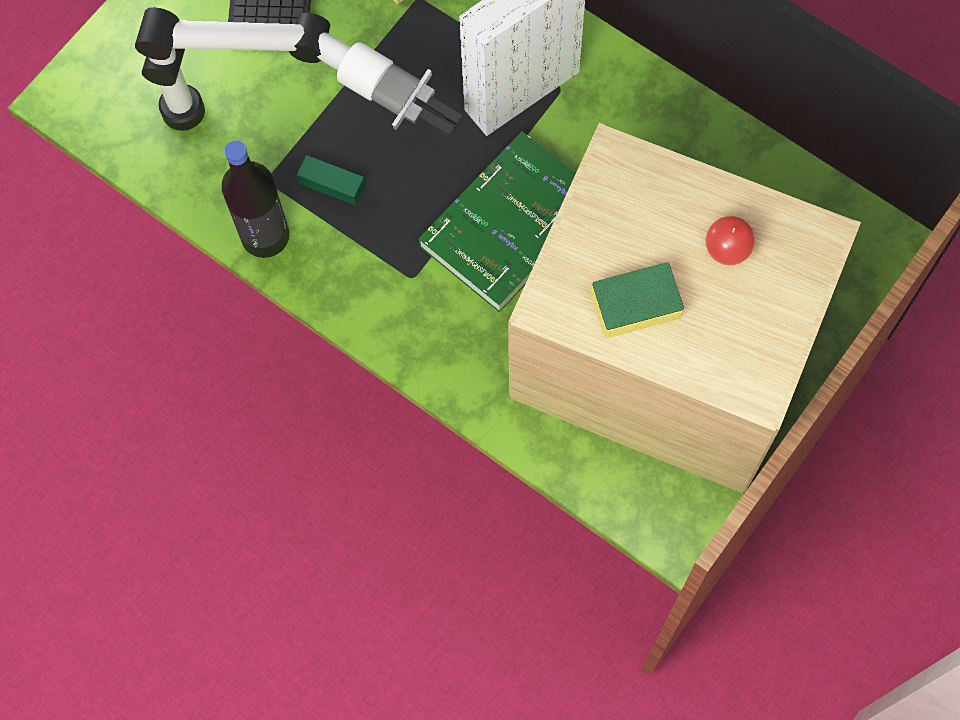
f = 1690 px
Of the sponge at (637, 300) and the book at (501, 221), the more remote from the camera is the book.
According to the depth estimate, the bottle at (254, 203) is 2.43 m from the camera.
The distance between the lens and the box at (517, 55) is 2.50 m.
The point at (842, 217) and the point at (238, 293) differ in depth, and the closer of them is the point at (842, 217).
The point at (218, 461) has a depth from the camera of 3.26 m.
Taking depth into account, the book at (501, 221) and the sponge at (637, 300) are 0.45 m apart.
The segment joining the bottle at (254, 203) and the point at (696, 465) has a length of 0.74 m.
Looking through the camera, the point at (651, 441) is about 2.44 m away.
